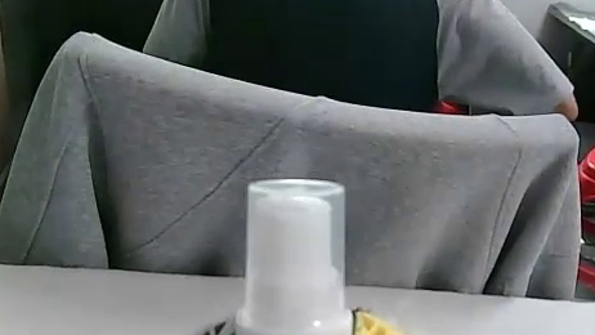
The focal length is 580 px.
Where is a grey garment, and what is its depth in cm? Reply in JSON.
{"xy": [143, 148], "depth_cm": 47.1}
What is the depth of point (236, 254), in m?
0.541
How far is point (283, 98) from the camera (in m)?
0.463
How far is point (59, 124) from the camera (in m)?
0.458
